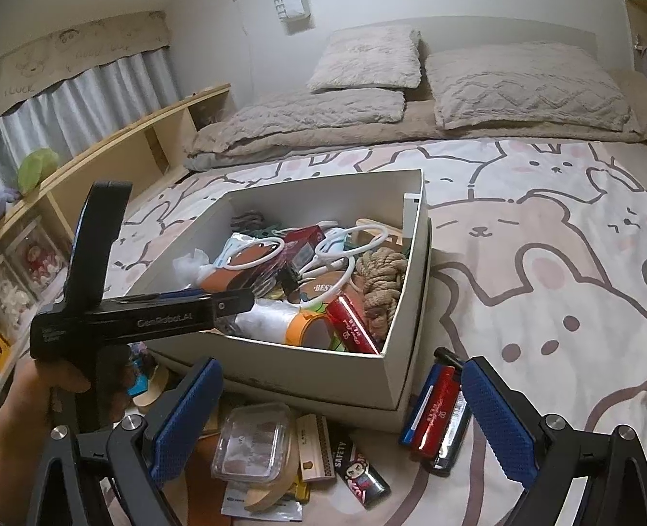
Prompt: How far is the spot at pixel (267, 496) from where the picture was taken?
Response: Roughly 0.171m.

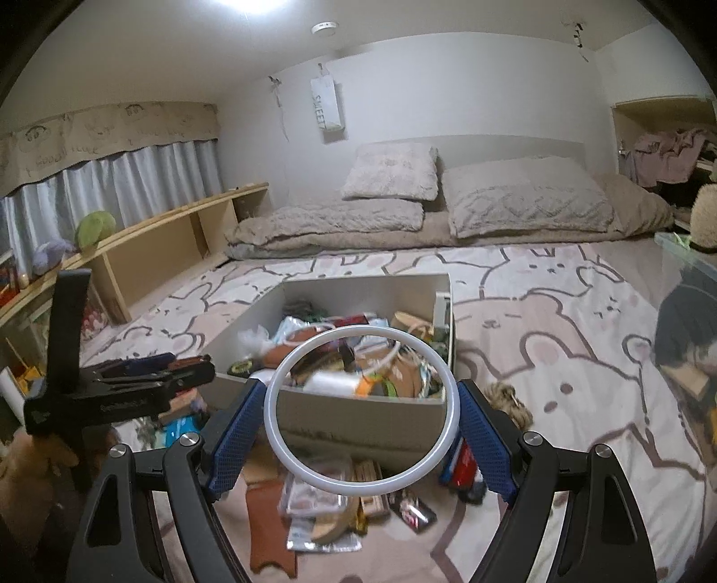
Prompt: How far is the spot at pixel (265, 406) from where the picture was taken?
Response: Roughly 0.105m.

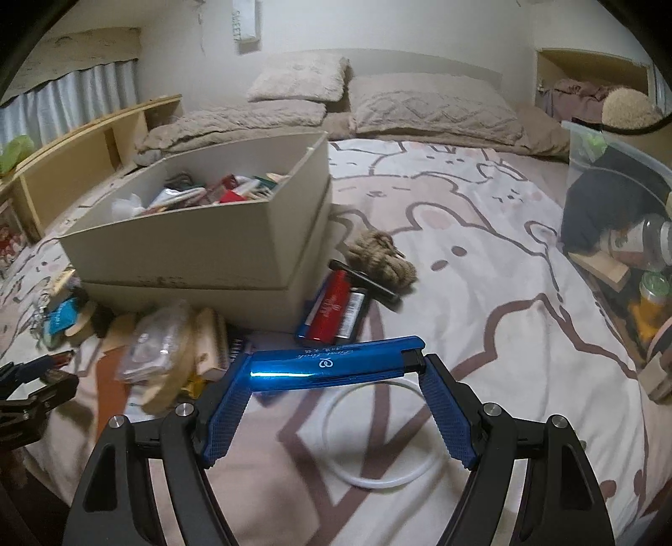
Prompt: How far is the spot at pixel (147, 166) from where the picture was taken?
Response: Roughly 0.802m.

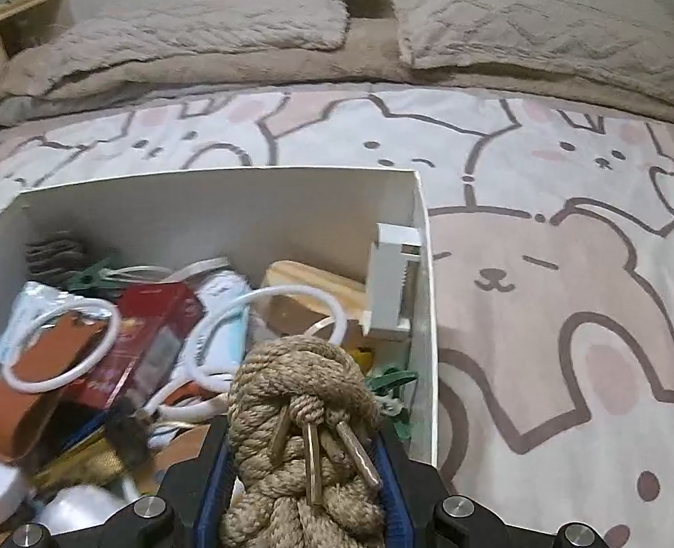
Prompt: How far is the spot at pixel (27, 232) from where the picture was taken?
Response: Roughly 0.276m.

